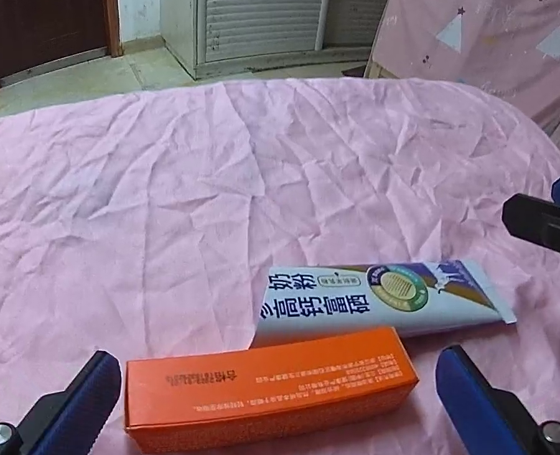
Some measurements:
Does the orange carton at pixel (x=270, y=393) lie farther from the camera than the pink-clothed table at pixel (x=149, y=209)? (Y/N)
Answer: N
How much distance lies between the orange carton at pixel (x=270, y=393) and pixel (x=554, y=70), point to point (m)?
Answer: My estimate is 1.407 metres.
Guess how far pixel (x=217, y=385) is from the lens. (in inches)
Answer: Estimated at 4.1 inches.
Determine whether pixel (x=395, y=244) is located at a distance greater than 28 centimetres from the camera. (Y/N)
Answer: N
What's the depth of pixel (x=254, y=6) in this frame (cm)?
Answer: Looks like 169.9 centimetres.
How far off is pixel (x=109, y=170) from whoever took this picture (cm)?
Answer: Somewhere near 19.7 centimetres.
